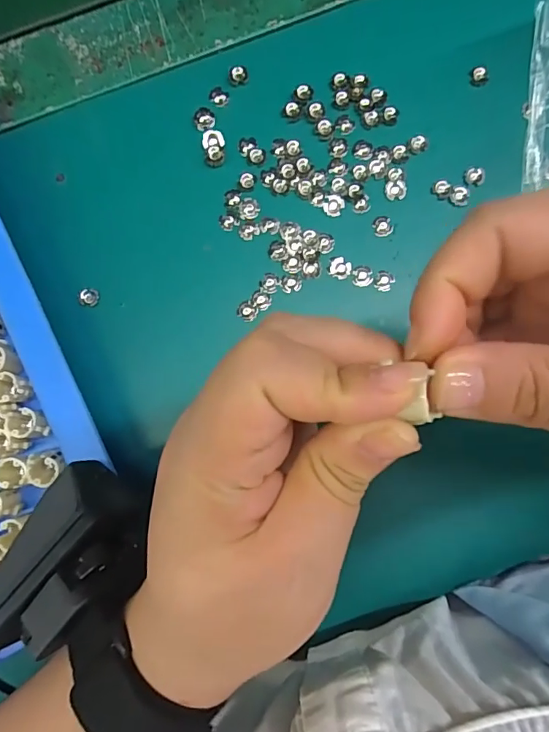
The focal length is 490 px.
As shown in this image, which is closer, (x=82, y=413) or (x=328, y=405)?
(x=328, y=405)

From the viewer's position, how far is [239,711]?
0.188 meters

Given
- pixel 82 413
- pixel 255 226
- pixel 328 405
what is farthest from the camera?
pixel 255 226

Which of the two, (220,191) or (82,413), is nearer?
(82,413)

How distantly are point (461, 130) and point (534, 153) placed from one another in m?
0.051

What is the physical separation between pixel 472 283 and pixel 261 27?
223 mm

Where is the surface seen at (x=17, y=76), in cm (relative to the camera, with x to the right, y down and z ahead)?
(-14.0, -15.8, 26.5)

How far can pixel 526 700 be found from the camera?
149 millimetres

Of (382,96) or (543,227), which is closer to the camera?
(543,227)

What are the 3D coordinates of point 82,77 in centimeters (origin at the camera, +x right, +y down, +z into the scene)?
(-10.4, -15.6, 26.3)

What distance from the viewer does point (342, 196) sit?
255mm

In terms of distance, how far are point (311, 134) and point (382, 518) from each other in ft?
0.684

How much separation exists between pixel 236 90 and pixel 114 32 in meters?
0.075

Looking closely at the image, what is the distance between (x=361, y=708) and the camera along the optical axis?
153mm

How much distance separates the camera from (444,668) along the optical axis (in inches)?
6.61

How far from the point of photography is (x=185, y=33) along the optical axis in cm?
26.5

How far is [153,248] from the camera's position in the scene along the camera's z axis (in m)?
0.257

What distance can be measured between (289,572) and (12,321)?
0.163 m

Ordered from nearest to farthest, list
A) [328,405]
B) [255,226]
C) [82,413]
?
1. [328,405]
2. [82,413]
3. [255,226]

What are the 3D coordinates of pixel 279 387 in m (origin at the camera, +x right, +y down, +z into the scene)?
(0.001, 0.005, 0.113)

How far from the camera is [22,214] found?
25.5cm

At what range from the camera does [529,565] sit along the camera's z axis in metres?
0.251

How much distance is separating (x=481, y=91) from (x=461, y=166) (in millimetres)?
44
